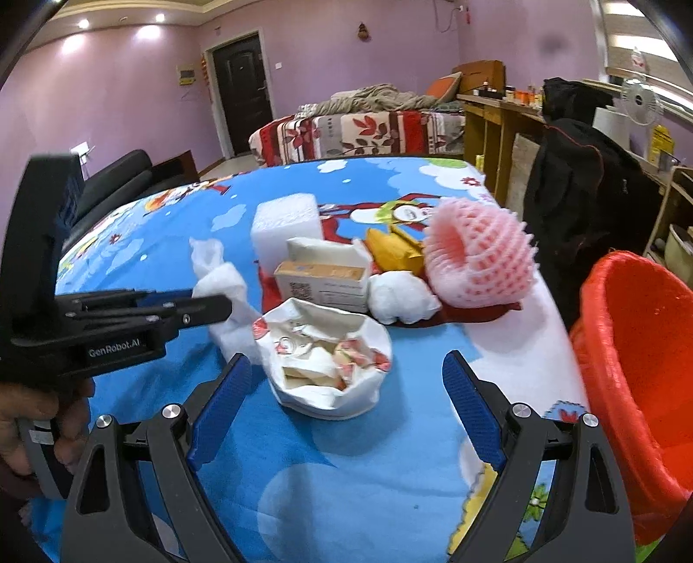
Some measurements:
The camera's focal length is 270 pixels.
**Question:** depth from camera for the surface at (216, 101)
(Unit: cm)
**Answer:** I'd estimate 305.5 cm.

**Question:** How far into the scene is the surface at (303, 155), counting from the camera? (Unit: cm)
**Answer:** Close to 213.6 cm.

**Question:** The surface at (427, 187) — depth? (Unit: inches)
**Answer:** It's 14.4 in away.

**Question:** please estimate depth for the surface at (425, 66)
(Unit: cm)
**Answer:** The surface at (425, 66) sits about 245.5 cm away.

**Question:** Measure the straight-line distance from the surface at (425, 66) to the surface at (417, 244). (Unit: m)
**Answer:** I get 3.712 m.

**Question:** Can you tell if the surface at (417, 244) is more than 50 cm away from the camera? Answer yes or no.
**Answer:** no

